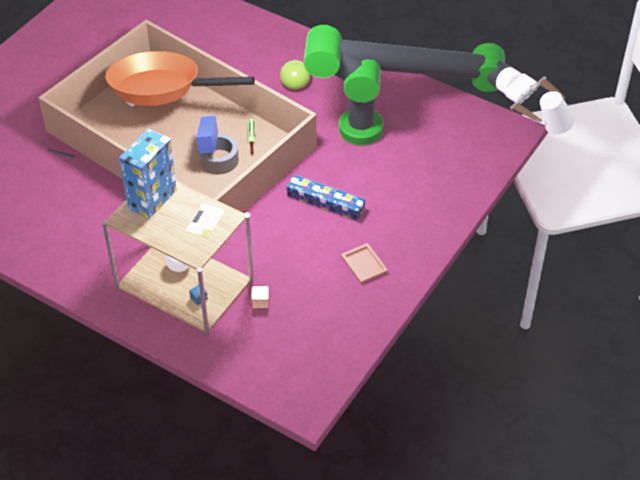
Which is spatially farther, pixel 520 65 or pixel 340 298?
pixel 520 65

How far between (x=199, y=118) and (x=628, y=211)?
118.0 cm

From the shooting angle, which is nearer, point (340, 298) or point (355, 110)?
point (340, 298)

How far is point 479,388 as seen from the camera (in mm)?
3590

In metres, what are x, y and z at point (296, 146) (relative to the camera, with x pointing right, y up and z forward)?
(-0.060, 0.238, 3.226)

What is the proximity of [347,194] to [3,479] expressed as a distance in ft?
3.992

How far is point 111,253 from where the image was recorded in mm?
2912

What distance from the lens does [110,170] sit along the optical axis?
325.9cm

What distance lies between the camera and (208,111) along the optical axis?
340.4cm

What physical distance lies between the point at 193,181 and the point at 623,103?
1.311m

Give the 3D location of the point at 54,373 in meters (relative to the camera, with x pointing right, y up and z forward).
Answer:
(-0.761, -0.383, 3.628)

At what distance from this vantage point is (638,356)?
12.009 feet

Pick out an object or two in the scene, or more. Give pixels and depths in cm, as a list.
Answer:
- pan [160,78]: 337.1 cm

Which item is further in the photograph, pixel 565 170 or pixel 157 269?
pixel 565 170

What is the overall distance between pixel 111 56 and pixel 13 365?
0.944 meters

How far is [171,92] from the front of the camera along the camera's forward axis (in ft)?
10.610

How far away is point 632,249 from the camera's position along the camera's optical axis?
3925 millimetres

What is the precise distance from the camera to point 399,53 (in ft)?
10.615
